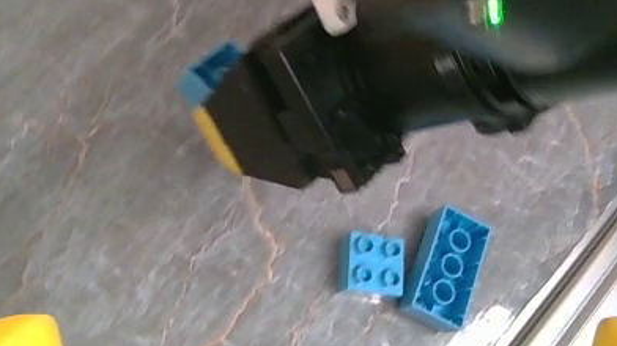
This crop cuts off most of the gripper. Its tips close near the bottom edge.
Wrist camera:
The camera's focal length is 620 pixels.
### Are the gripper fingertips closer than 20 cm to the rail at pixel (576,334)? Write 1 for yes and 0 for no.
0

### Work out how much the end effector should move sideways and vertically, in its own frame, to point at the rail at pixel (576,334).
15.4 cm to the right and 21.1 cm down

